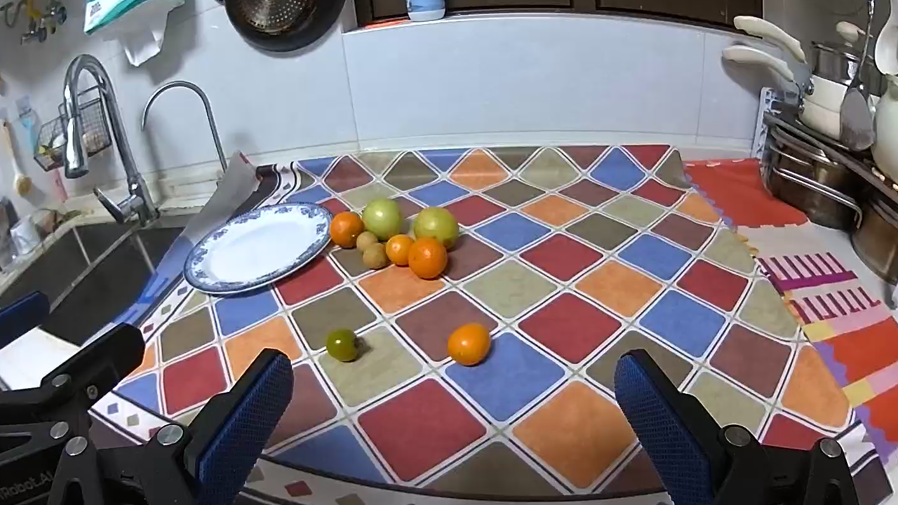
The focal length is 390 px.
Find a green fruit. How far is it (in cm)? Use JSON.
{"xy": [383, 217], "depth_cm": 45.3}
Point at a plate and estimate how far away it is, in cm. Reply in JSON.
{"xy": [266, 242], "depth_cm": 49.1}
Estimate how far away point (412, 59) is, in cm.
56.9
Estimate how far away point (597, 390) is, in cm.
26.4
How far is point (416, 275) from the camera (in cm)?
40.1
